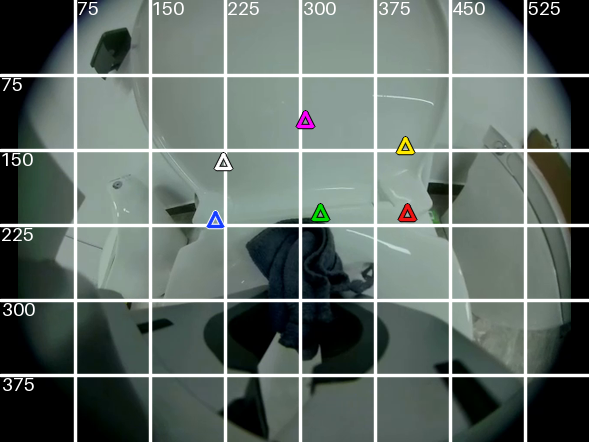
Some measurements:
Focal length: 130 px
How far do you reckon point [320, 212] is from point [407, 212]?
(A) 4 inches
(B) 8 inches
A

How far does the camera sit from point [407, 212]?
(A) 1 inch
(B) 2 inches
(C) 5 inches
C

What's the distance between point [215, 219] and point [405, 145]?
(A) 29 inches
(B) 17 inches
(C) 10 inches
C

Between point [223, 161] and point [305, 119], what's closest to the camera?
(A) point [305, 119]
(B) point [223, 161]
A

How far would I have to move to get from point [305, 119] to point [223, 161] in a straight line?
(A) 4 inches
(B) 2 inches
A

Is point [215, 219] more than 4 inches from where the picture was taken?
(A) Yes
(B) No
A

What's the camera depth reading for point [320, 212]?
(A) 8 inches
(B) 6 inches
B

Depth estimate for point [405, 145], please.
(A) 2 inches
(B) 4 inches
B

